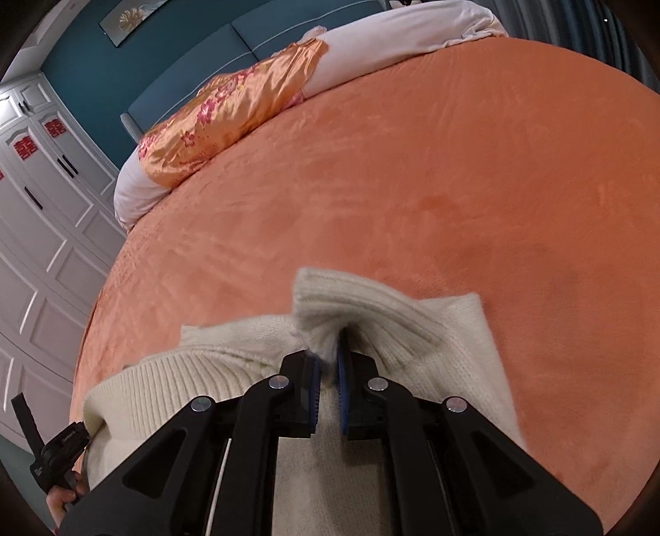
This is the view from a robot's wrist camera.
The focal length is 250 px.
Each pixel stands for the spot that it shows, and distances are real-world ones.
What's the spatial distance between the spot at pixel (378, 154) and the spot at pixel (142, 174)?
0.899 meters
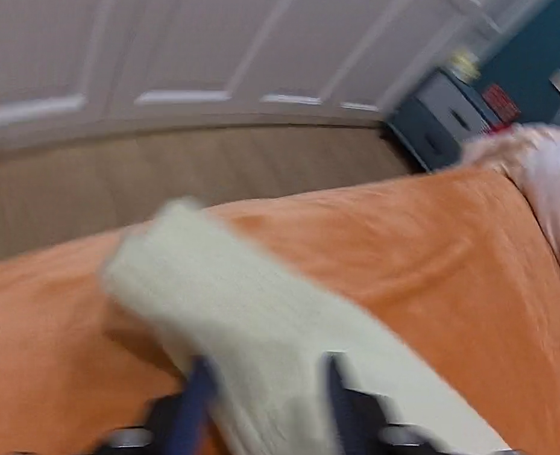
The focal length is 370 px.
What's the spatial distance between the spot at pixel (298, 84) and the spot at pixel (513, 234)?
0.816 meters
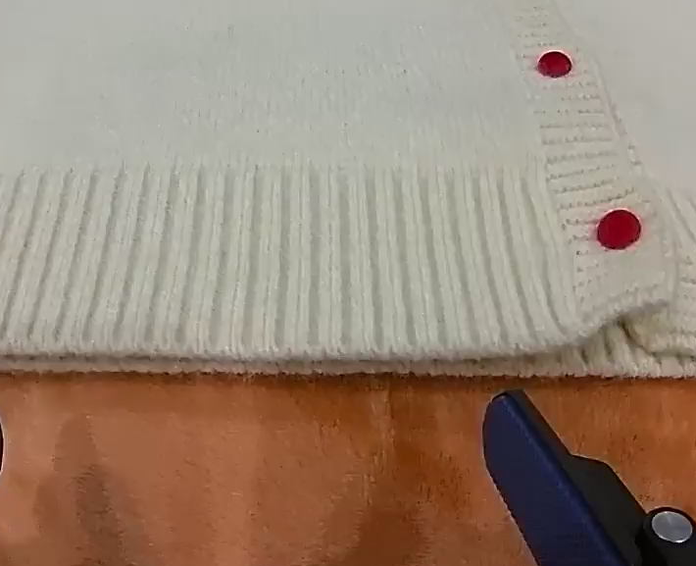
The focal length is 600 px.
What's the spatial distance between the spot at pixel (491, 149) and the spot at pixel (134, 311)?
0.114 meters
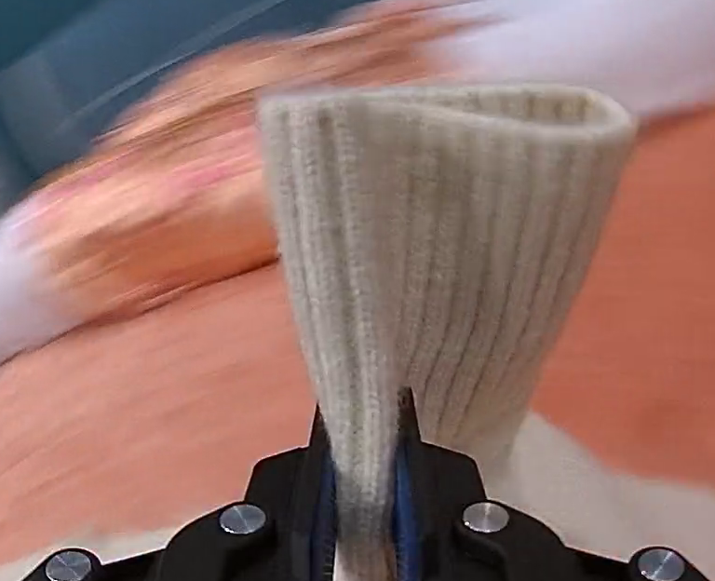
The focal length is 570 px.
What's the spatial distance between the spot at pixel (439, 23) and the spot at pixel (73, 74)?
1.358 meters
